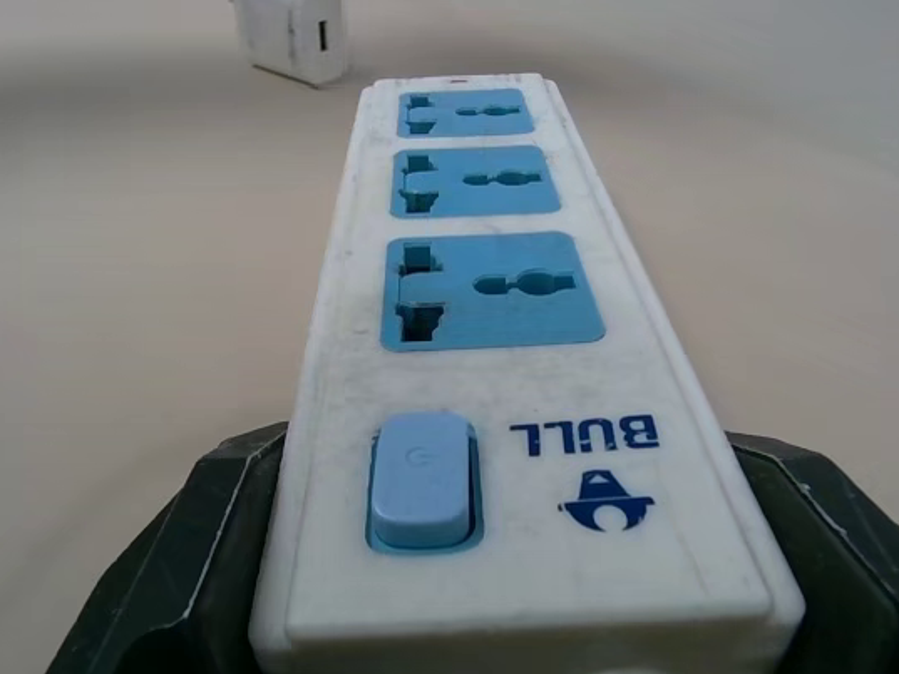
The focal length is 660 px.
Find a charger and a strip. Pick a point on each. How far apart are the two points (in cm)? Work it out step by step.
Charger: pixel (293, 30), depth ≈ 26.5 cm
Strip: pixel (486, 400), depth ≈ 8.0 cm
Difference across the image ≈ 15.8 cm
Depth difference = 26.5 − 8.0 = 18.5 cm
Straight-line distance = √(difference across the image² + depth difference²) = √(15.8² + 18.5²) = 24.3 cm
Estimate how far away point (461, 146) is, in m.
0.145
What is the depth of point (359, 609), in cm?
6.0
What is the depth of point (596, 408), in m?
0.079
